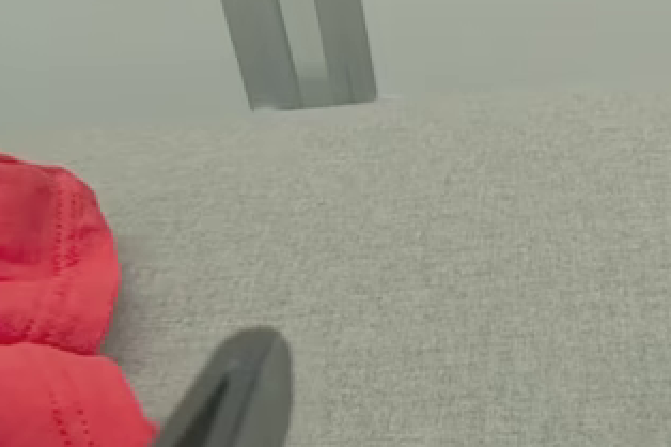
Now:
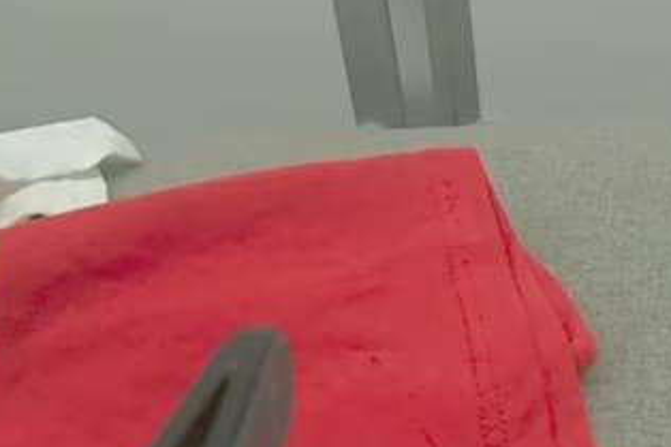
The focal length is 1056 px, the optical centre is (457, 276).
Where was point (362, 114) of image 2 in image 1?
[254, 95]
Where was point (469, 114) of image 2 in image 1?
[365, 90]
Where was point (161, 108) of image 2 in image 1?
[38, 91]
